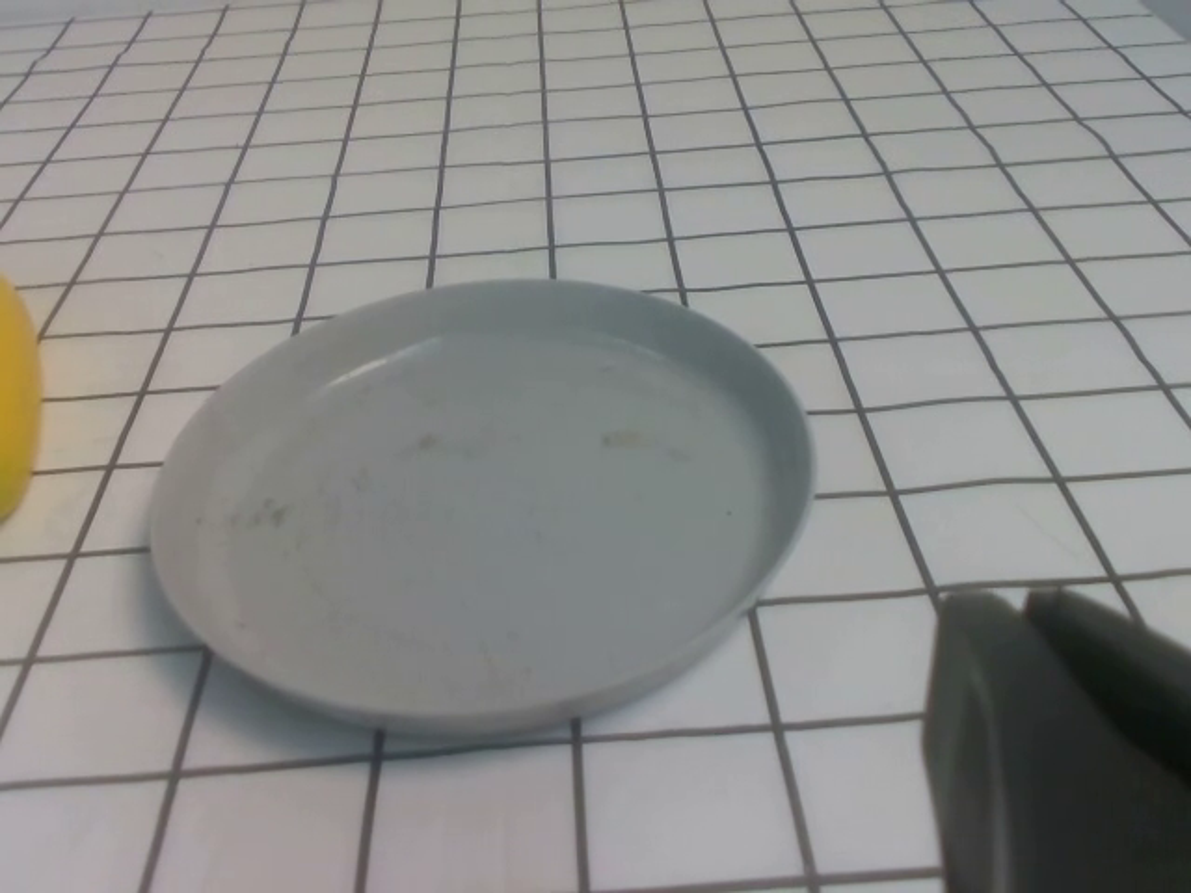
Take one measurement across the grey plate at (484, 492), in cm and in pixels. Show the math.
Actual size ≈ 18.5 cm
Opposite edges: (149, 536), (812, 481)
Size in the image = √((812 − 149)² + (536 − 481)²) = 665 px
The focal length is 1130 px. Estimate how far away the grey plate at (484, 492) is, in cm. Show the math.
Depth = focal length × actual size ÷ size in the image = 1130 × 18.5 ÷ 665 = 31.4 cm
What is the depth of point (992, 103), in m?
0.536
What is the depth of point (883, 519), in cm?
32.2
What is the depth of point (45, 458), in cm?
36.5
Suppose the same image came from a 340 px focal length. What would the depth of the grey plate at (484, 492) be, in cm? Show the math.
Depth = focal length × actual size ÷ size in the image = 340 × 18.5 ÷ 665 = 9.5 cm
